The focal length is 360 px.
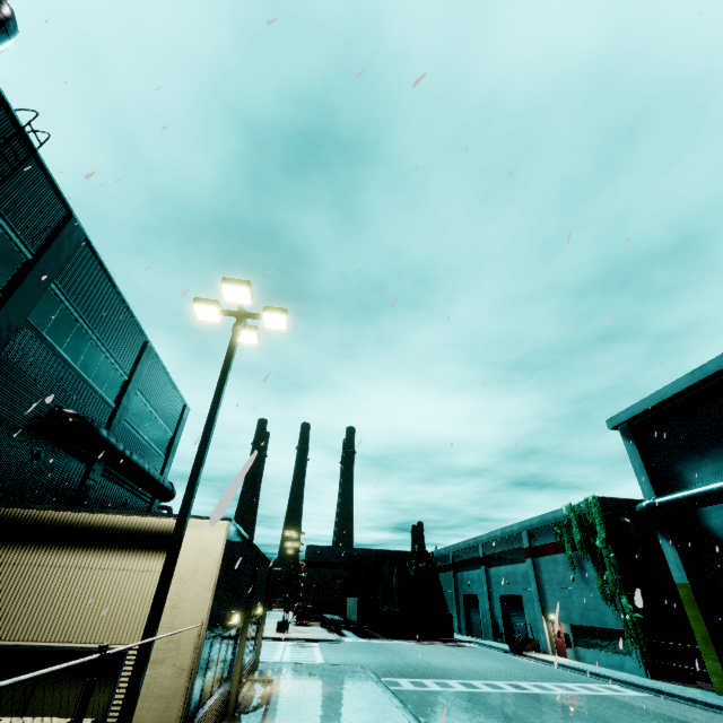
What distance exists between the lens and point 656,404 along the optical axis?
23.9 metres

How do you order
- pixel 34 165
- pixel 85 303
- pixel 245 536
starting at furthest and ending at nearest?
pixel 85 303 > pixel 34 165 > pixel 245 536

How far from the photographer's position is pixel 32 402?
12.7 meters

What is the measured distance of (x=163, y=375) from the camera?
896 inches

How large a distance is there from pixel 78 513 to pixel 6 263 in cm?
843

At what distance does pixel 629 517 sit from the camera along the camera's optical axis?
91.7ft

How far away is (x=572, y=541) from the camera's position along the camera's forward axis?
1204 inches

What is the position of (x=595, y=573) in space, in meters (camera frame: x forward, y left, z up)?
(27.67, -17.94, -16.21)

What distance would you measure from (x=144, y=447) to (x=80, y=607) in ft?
50.4

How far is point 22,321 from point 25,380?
6.88 feet

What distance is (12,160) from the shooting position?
11.0m

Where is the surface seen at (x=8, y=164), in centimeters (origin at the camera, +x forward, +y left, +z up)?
(1059, 1034, 577)

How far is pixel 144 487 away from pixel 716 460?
32781 millimetres

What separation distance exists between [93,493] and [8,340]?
8.91 m

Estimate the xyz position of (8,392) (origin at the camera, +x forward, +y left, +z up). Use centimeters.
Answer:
(1172, 1144, -101)

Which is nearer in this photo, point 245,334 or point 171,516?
point 171,516

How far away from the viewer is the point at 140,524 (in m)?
8.55

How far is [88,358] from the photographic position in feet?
51.4

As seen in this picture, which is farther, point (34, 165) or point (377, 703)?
point (377, 703)

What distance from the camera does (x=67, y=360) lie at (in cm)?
1421

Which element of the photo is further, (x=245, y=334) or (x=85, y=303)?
(x=85, y=303)

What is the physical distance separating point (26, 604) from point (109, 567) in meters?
1.52

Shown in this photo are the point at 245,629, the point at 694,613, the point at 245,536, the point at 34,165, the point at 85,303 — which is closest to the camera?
the point at 245,536
